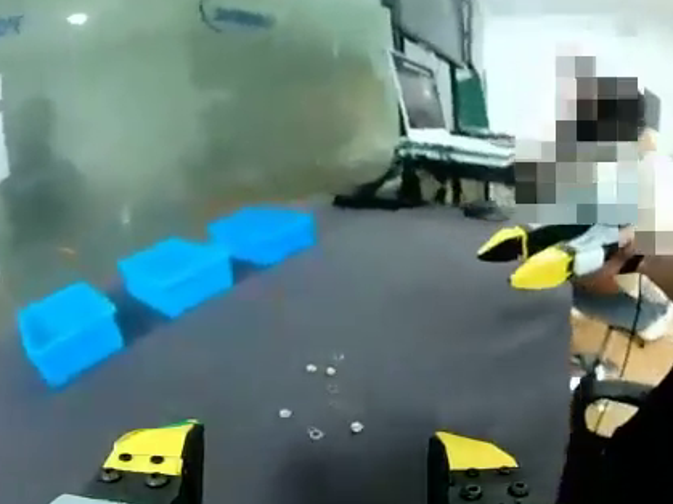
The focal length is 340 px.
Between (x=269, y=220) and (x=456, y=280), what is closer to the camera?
(x=456, y=280)

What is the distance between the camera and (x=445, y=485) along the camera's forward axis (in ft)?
0.229

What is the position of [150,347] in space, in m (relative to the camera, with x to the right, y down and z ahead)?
(-0.206, 0.102, 0.327)

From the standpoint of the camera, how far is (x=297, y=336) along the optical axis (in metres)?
0.337

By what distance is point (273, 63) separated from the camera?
0.790 m

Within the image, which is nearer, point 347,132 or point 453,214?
point 453,214

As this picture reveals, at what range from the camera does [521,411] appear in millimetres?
213

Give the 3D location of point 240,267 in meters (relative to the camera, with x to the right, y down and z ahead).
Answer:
(-0.151, 0.022, 0.523)

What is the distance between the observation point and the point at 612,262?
0.863 feet

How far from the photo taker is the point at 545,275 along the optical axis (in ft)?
0.806

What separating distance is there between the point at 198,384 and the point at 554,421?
303 mm

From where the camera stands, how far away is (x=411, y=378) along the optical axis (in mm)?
266

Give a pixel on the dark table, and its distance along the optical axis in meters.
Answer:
(439, 317), 0.352 meters

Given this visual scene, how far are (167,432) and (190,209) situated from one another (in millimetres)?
675

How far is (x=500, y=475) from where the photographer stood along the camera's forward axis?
0.069m

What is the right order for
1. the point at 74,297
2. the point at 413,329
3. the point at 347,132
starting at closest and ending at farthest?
the point at 413,329 → the point at 74,297 → the point at 347,132

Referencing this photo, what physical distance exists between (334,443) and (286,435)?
1.41 inches

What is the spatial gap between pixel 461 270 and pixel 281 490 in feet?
1.220

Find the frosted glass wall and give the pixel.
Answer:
(118, 92)
